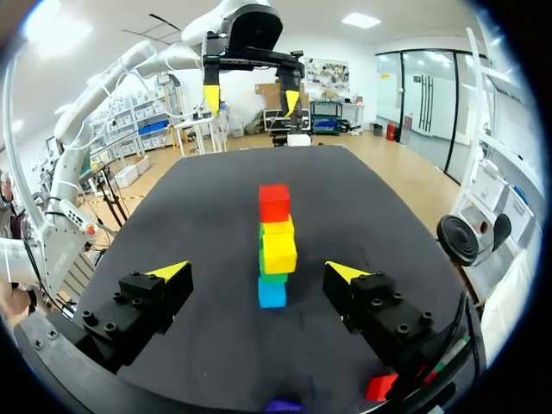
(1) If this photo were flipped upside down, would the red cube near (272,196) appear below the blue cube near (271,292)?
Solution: Yes
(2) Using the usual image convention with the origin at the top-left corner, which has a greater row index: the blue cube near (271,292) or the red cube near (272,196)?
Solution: The blue cube
